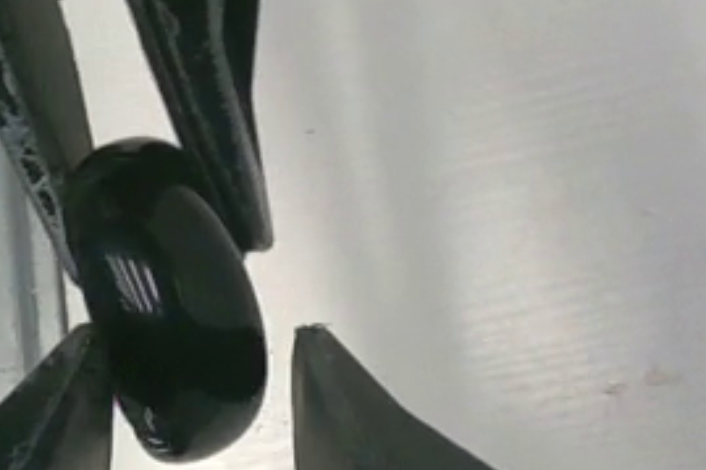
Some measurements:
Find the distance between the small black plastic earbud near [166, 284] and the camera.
It's about 15cm away.

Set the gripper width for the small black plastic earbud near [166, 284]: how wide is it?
2cm wide.

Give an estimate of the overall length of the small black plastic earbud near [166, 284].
5cm or so.

